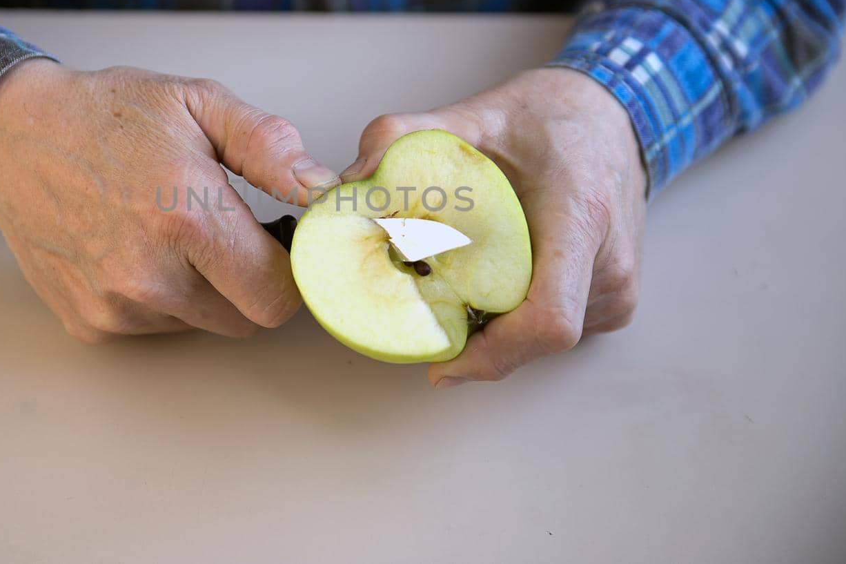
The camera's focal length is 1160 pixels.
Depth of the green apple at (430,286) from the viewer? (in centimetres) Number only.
36.1
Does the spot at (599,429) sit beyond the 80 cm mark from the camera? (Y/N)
N
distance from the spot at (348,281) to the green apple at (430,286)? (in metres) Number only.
0.028
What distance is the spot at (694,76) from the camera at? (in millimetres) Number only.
442
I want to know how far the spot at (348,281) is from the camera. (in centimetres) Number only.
35.1
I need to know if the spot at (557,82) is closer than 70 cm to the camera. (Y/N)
Y
